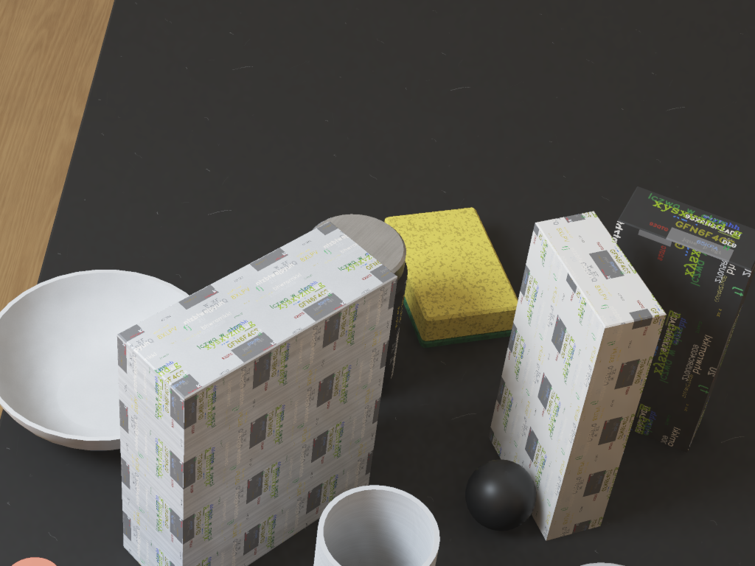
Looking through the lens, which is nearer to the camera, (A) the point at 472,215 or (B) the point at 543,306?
(B) the point at 543,306

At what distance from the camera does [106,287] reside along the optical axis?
108.4 centimetres

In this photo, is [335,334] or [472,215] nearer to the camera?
[335,334]

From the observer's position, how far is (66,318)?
3.542 ft

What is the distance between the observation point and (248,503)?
0.926 m

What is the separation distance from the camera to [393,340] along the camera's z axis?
1052mm

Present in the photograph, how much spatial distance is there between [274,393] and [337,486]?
0.142 m

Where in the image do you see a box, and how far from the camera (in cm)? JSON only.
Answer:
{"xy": [253, 402], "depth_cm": 86.3}

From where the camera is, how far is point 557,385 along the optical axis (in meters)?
0.944

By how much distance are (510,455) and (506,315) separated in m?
0.124

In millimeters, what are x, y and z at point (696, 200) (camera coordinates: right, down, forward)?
(258, -67, 1269)

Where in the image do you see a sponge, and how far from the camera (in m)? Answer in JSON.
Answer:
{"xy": [453, 278], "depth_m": 1.131}

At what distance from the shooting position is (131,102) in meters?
1.292

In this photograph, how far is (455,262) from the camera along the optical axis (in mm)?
1144

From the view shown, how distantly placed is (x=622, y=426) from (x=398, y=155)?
401 millimetres

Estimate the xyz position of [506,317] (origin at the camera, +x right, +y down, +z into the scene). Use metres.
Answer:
(0.092, 0.024, 1.120)

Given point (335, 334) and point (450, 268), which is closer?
point (335, 334)

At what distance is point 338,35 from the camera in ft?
4.555

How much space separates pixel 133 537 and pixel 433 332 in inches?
10.74
